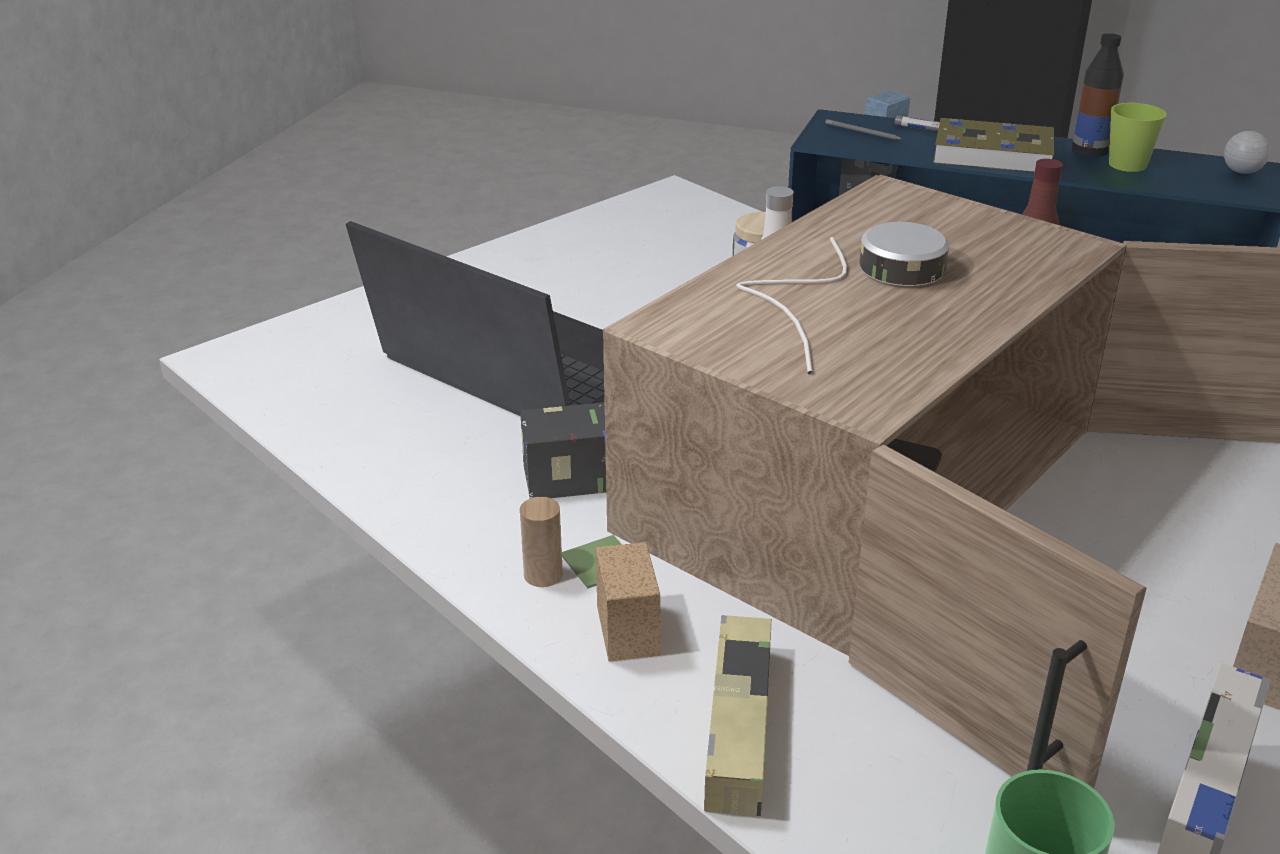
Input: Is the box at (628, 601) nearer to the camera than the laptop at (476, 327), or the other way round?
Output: the box
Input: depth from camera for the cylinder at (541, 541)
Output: approximately 1.25 meters
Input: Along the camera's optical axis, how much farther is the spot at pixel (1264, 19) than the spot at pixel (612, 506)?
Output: approximately 2.69 meters
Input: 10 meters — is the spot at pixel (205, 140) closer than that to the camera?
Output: yes
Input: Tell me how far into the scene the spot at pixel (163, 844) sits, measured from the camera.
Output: approximately 2.11 meters
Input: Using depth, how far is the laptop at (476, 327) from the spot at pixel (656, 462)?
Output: approximately 0.33 meters
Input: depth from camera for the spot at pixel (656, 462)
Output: approximately 1.26 meters
